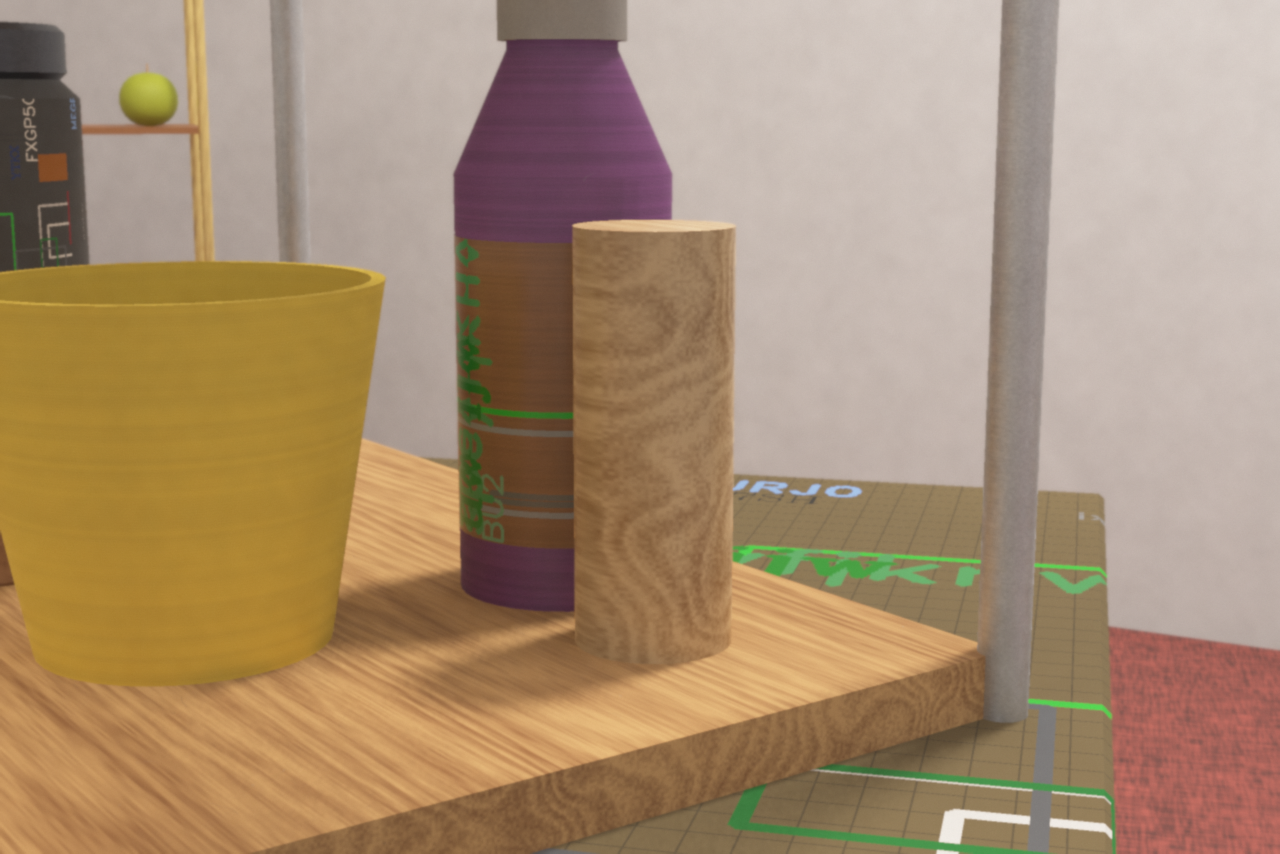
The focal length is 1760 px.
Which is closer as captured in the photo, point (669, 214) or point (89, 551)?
point (89, 551)

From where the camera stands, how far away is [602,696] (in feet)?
1.141

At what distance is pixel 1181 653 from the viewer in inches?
97.03

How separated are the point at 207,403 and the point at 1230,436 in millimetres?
2314

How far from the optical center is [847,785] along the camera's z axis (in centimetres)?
33.9

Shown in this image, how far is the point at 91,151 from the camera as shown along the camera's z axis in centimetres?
339.4

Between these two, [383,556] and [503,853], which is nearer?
[503,853]

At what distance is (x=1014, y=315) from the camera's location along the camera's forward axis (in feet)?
1.173

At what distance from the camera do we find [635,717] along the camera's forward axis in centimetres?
33.6

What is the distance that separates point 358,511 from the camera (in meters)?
0.502

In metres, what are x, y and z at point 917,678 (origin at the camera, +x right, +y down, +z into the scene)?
(0.057, 0.052, 0.361)

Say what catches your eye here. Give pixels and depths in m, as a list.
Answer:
- cup [181, 461]: 0.338 m
- bottle [516, 281]: 0.392 m

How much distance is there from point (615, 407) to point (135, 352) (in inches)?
3.73

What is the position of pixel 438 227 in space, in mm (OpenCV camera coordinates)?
(-348, -345, 3041)

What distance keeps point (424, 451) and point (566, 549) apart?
275.6 centimetres

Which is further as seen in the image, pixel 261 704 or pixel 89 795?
pixel 261 704

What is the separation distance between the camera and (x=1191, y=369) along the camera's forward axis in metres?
2.474
